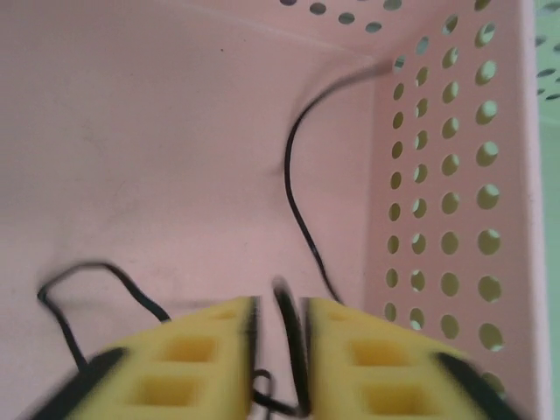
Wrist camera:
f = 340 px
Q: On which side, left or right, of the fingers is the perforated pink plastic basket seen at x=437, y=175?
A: Right
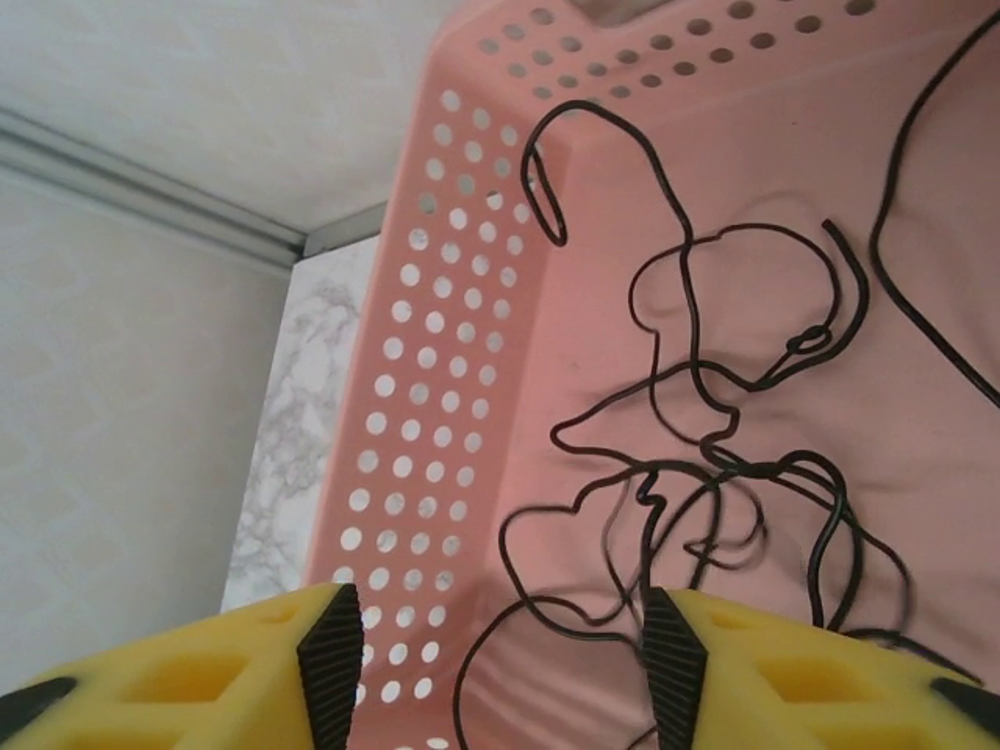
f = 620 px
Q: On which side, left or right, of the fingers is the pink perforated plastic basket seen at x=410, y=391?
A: Left
